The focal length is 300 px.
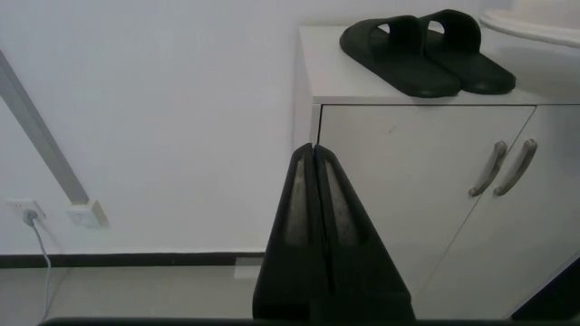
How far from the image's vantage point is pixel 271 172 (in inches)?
28.22

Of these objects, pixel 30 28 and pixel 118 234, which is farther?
pixel 118 234

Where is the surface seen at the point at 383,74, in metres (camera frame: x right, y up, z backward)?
(0.109, 0.103, -0.328)

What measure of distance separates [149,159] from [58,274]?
57.1cm

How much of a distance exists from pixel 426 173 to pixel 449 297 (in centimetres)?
40.0

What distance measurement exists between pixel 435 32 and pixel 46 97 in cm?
72.0

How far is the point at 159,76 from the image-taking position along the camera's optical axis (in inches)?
22.30

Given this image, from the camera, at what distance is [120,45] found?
529mm

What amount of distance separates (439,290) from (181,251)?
0.71 metres

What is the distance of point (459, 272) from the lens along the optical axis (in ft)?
1.79

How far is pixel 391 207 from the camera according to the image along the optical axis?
413 millimetres

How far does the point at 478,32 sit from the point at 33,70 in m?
0.75

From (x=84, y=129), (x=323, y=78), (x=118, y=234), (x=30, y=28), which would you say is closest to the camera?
(x=323, y=78)

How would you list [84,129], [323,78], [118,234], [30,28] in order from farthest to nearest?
[118,234], [84,129], [30,28], [323,78]

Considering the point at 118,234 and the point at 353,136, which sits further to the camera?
the point at 118,234

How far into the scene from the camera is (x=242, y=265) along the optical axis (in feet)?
3.10

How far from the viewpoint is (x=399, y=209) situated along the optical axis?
1.363 ft

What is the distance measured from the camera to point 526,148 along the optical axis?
1.164 ft

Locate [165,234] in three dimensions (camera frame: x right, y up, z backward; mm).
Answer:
(-352, -197, -850)

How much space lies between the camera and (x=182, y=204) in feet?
2.55

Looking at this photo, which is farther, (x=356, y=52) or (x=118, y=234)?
(x=118, y=234)

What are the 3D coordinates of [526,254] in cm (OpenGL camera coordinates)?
(43.2, -16.0, -51.8)

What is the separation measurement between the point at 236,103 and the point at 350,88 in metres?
0.34
